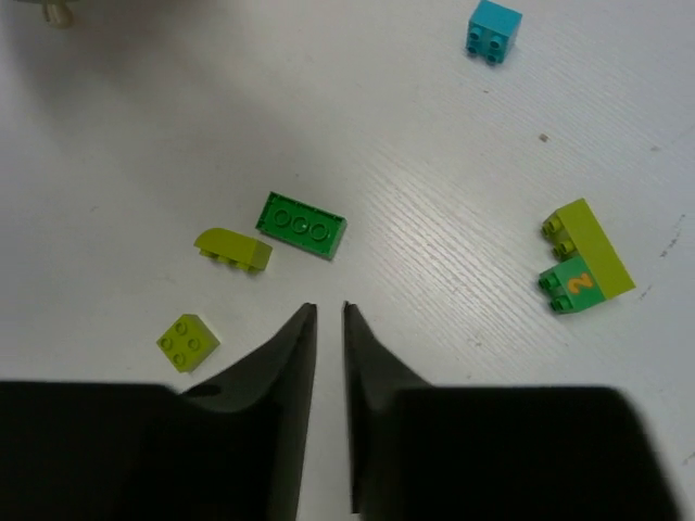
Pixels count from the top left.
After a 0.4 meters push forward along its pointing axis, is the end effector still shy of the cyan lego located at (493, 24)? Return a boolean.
False
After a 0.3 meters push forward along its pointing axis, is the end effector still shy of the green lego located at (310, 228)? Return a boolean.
False
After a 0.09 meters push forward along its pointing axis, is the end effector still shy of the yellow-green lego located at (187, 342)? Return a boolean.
False
